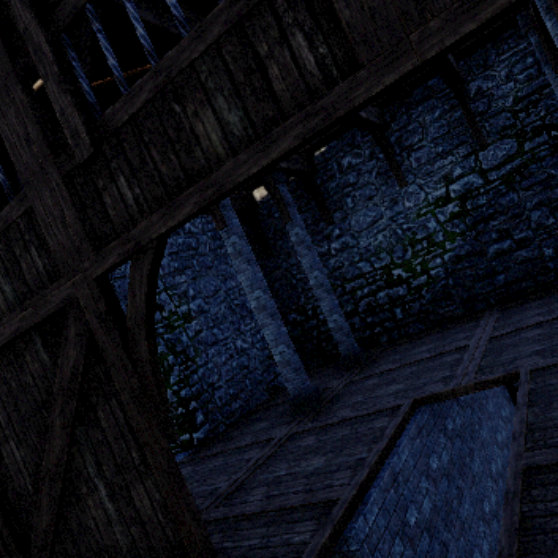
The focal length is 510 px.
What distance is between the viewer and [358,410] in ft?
29.0

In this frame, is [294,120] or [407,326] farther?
[407,326]

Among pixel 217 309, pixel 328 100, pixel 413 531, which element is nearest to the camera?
pixel 328 100

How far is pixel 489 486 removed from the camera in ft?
30.5

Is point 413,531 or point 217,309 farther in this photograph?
point 217,309

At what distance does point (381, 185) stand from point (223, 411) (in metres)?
7.71

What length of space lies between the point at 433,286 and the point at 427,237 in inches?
53.4

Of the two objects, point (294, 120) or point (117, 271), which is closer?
point (294, 120)

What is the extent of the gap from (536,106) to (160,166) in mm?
12169

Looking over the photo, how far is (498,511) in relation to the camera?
9.19m

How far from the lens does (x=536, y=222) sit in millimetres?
13444

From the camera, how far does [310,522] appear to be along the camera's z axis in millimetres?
5039

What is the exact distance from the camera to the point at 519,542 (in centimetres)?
354

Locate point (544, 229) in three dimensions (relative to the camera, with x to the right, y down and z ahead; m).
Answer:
(6.25, -1.07, 13.39)

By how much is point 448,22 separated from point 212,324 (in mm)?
11019

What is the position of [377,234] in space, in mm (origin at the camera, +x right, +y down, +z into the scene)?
(2694, -1172, 15262)

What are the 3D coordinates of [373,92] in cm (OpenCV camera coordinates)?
(51, -103, 310)

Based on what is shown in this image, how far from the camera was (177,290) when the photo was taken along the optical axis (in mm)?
12649

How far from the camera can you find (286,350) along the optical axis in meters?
10.3

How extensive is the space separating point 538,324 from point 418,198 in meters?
5.74

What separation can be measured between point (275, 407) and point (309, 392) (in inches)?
89.5

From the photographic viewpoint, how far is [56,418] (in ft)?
15.4

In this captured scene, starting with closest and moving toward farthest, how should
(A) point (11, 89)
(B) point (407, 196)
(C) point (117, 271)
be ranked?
(A) point (11, 89) < (C) point (117, 271) < (B) point (407, 196)
